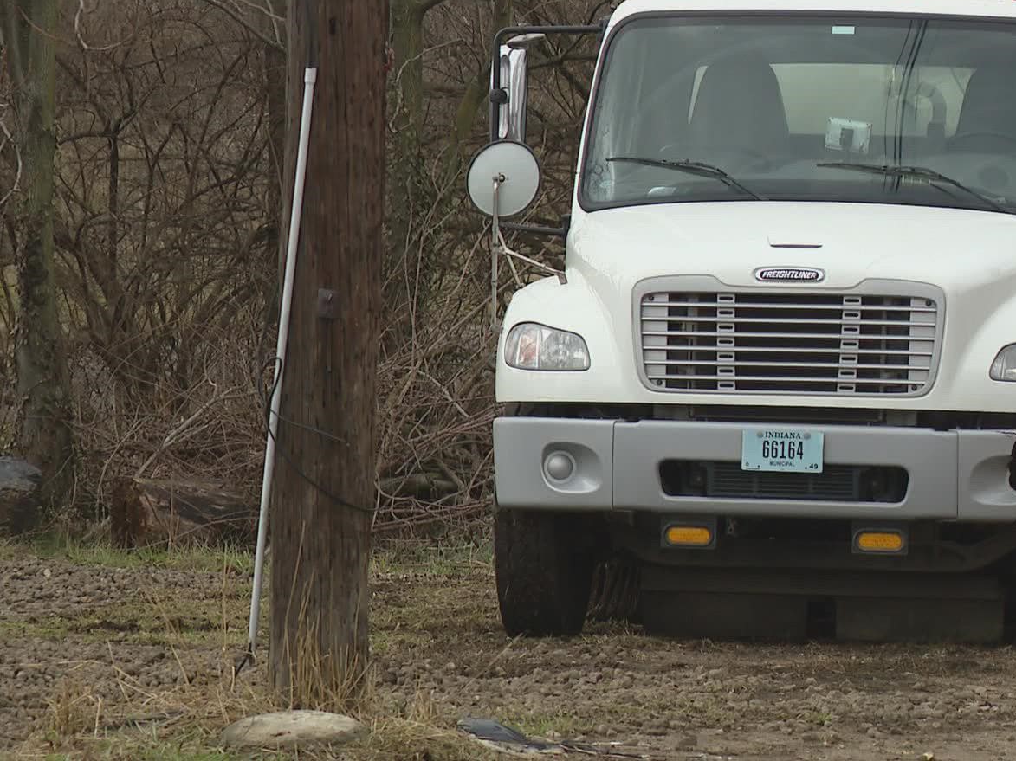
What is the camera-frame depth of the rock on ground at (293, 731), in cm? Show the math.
Opposite edges: (221, 735), (364, 726)
Physical size parallel to the image plane ≈ 38.5 cm
Apparent size = √((364 − 221)² + (735 − 726)²) = 143 px
Focal length ≈ 4690 px
Depth = focal length × physical size ÷ apparent size = 4690 × 38.5 ÷ 143 = 1262.7 cm
